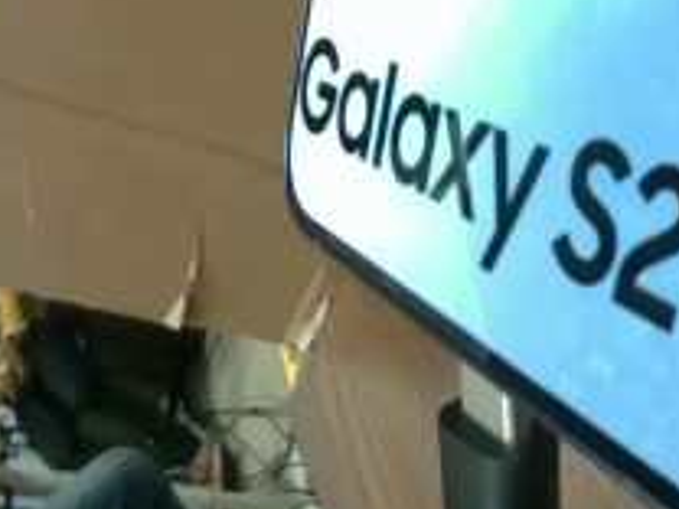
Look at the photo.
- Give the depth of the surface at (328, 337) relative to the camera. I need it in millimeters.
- 908 millimeters or so.
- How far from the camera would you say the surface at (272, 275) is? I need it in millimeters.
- Looks like 915 millimeters.
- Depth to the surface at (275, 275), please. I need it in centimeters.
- 91.6 centimeters from the camera.
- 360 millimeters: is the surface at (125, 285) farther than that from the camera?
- yes
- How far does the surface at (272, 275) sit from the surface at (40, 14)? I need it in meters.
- My estimate is 0.270 meters.
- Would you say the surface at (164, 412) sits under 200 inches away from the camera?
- yes
